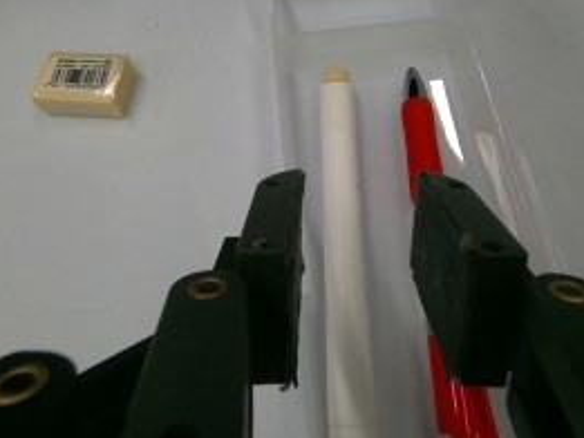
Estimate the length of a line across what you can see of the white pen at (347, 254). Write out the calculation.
Real size ≈ 1.1 cm
Edges: (326, 256), (364, 254)
Size in pixels = √((364 - 326)² + (256 - 254)²) = 38 px
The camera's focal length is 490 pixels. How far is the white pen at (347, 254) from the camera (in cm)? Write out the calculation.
Distance = focal length × real size / size in pixels = 490 × 1.1 / 38 = 14.2 cm
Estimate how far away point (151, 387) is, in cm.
5.1
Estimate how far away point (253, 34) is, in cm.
20.1
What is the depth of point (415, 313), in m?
0.15
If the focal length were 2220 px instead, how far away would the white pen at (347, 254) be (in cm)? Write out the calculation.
Distance = focal length × real size / size in pixels = 2220 × 1.1 / 38 = 64.3 cm
